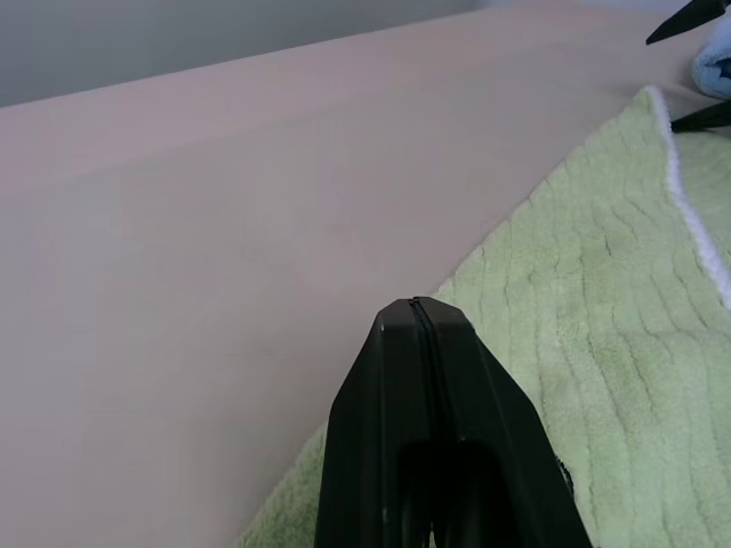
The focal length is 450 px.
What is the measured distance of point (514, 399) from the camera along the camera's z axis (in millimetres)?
65

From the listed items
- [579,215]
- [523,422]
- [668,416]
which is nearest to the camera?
[523,422]

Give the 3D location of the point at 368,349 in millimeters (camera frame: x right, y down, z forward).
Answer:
(0, 12, 71)

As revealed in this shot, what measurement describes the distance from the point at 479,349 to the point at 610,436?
8.0 cm

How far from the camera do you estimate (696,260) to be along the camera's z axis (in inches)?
7.31

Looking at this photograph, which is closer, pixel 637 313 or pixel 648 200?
pixel 637 313

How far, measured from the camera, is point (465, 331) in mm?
73

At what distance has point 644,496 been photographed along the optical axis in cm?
11.4

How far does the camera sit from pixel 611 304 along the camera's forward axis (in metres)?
0.166

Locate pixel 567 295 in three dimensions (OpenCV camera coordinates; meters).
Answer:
(0.076, 0.007, 0.169)

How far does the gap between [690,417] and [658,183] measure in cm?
16.0

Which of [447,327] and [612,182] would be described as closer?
[447,327]

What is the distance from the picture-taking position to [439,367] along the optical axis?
0.220 ft

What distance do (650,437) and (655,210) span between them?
0.462 feet

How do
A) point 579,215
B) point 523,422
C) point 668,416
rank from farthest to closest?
point 579,215 → point 668,416 → point 523,422

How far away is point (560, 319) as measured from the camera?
0.521ft

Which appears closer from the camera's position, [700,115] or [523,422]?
[523,422]

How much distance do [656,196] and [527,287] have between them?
115mm

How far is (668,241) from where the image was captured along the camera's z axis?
199mm

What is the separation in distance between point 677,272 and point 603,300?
43 millimetres

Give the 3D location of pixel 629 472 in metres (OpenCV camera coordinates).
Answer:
(0.069, 0.052, 0.117)

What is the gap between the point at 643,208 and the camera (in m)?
0.222
